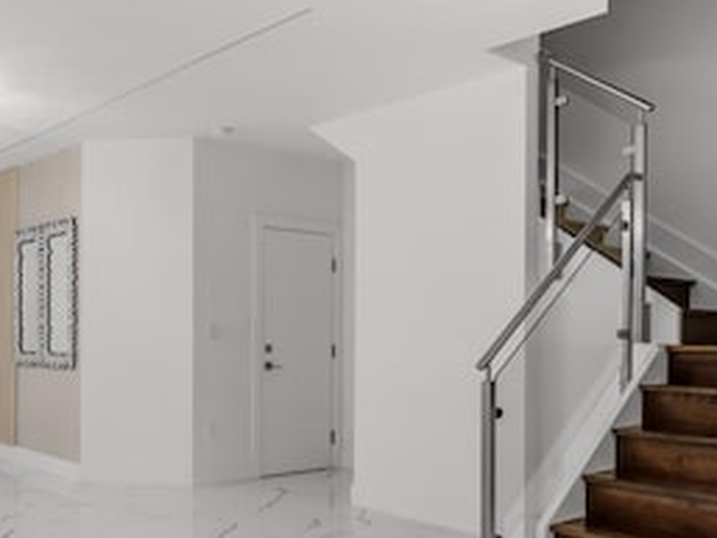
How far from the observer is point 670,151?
6086 millimetres

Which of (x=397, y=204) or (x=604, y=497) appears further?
(x=397, y=204)

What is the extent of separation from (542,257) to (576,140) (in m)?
0.87

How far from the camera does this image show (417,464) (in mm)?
5404

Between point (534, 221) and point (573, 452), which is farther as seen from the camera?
point (534, 221)

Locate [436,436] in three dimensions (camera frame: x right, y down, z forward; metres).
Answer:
(0.43, 0.99, 5.34)

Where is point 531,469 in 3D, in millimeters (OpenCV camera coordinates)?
(897, 1096, 5017)

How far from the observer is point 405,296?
219 inches

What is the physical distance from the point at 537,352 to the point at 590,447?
3.66 feet

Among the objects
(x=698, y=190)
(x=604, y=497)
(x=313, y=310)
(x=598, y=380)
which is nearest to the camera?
(x=604, y=497)

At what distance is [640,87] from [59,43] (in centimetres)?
374

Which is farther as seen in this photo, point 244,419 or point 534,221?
point 244,419

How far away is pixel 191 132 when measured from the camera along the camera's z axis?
20.6 feet

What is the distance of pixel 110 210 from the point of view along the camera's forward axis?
21.4 feet

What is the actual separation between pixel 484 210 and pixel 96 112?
2.49 meters

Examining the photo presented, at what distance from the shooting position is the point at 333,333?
287 inches

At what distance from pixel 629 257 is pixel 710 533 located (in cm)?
146

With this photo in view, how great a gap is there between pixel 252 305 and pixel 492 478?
3.40m

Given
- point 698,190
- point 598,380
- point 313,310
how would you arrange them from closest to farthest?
point 598,380 → point 698,190 → point 313,310

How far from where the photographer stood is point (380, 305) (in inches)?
224

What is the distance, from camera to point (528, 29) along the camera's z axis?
4463mm

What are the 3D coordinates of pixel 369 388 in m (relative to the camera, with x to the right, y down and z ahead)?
(0.05, 0.76, 5.70)

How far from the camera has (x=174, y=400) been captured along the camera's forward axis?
20.7 feet
